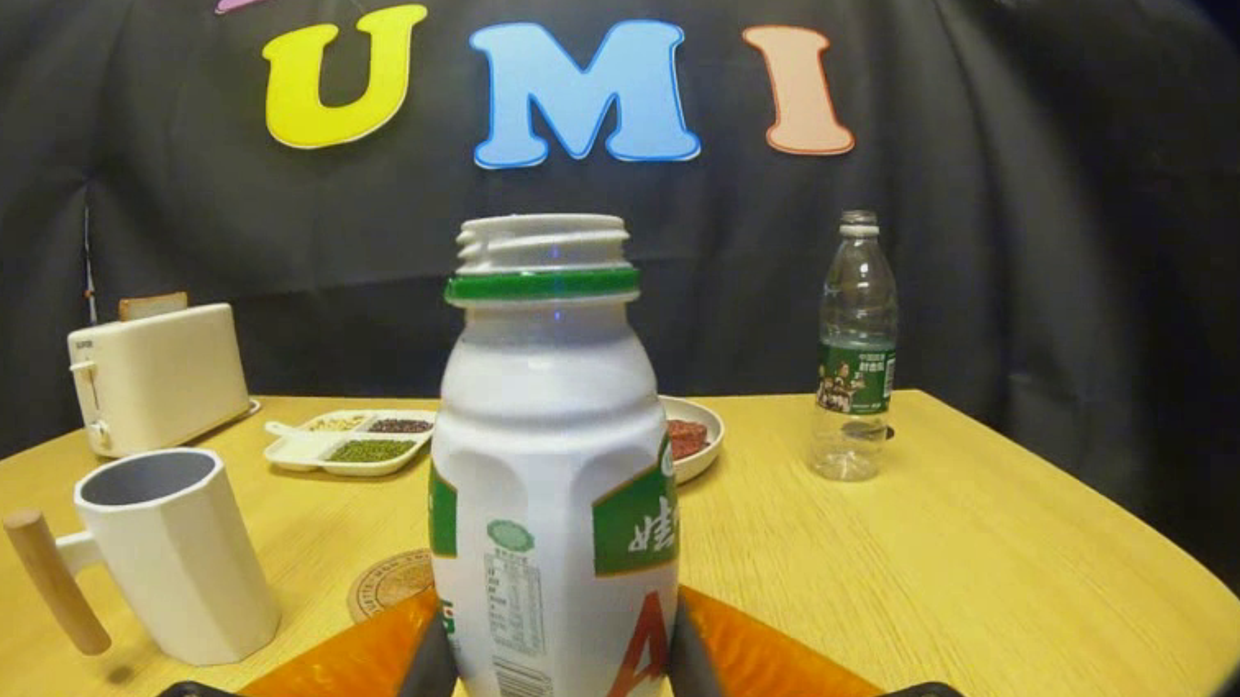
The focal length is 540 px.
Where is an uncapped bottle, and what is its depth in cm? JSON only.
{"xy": [555, 496], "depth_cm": 9.4}
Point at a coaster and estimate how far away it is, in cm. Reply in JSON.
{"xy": [391, 583], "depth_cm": 27.8}
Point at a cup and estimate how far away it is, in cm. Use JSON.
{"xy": [171, 558], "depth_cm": 16.8}
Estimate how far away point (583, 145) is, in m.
0.773
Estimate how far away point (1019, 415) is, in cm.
62.4
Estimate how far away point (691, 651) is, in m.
0.107
